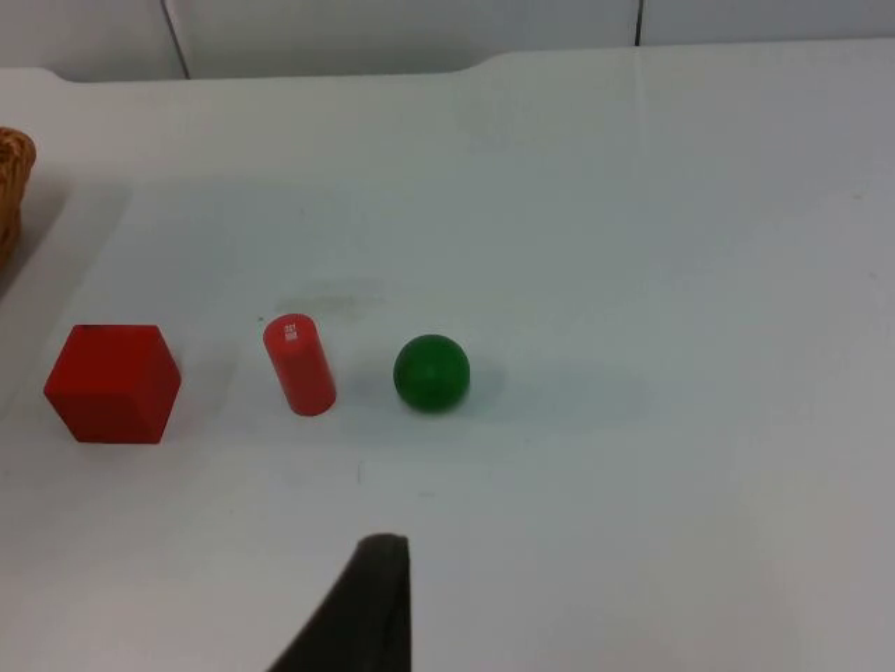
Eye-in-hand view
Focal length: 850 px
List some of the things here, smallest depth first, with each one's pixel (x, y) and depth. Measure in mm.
red cylinder: [292, 345], 450 mm
red cube: [106, 384], 455 mm
green ball: [431, 374], 462 mm

